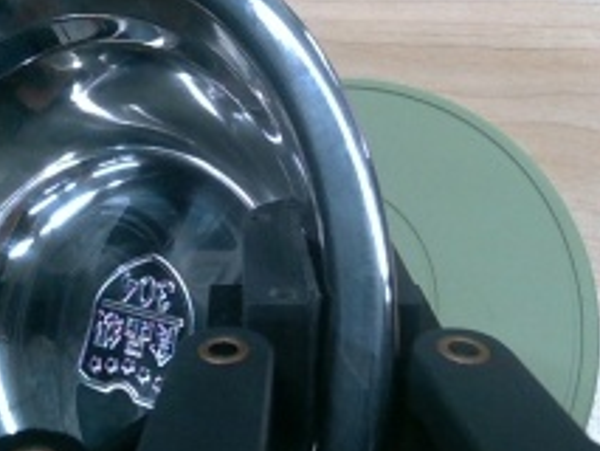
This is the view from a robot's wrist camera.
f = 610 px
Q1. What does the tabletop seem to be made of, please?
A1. It seems to be made of light wood, or a material with a wood-grain look.

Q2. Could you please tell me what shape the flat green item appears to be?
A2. It appears to be round, though part of it is hidden from view.

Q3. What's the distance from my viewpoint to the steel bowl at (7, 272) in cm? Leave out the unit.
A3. 17.4

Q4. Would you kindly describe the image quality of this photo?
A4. Slightly soft and low-resolution.

